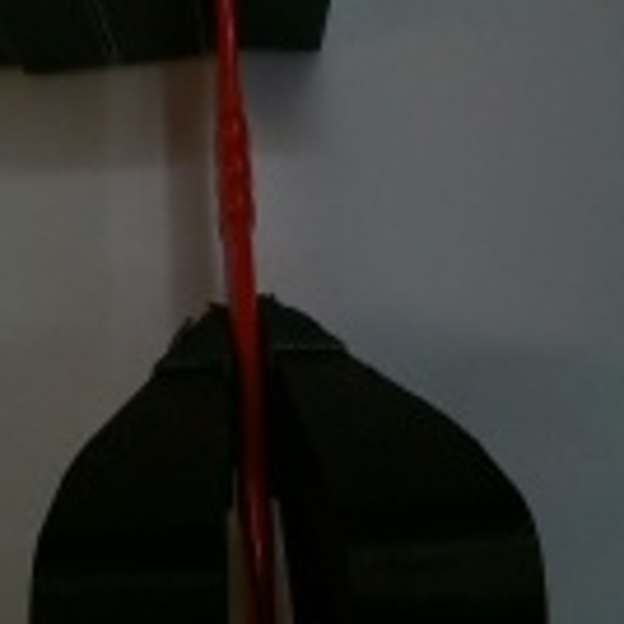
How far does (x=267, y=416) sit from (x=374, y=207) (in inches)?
2.48

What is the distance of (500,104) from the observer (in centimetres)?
17.3

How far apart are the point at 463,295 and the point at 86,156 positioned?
0.089 m

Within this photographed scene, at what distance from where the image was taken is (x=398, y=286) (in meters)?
0.167

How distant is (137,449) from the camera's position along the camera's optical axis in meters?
0.087

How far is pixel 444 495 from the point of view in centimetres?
8.0

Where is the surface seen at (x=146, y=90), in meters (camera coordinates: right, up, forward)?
(-0.038, 0.038, 0.164)

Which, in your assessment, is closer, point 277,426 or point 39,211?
point 277,426

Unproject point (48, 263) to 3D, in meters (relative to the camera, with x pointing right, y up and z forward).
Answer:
(-0.060, 0.008, 0.160)

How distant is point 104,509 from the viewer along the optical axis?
0.077 meters

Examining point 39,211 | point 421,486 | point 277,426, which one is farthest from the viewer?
point 39,211

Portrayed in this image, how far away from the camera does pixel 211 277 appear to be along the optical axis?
16.2 cm

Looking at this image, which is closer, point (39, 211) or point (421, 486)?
point (421, 486)

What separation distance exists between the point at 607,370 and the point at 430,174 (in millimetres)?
50

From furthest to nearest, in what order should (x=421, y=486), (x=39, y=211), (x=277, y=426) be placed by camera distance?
(x=39, y=211) > (x=277, y=426) > (x=421, y=486)

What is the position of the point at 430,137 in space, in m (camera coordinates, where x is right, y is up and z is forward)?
(0.027, 0.030, 0.171)

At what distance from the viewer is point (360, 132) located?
6.65 inches

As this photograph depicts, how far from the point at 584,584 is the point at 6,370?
0.130 meters

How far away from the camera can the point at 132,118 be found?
16.3cm

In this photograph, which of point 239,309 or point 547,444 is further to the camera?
point 547,444

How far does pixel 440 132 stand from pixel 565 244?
0.033 m

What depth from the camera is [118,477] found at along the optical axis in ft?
0.270
